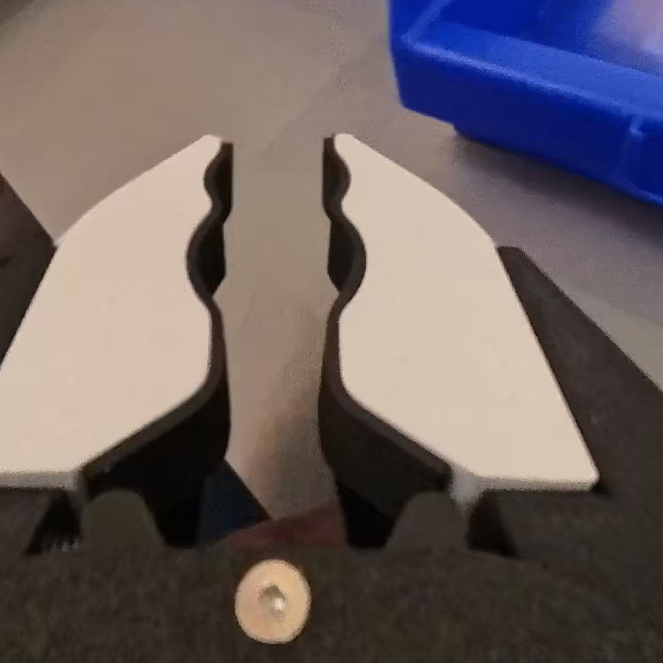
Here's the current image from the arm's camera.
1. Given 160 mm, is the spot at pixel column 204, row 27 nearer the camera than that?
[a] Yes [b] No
[b] No
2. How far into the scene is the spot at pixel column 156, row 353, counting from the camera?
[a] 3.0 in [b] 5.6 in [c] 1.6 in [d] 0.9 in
[a] 3.0 in
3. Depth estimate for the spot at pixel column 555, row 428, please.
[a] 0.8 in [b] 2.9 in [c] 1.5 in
[b] 2.9 in
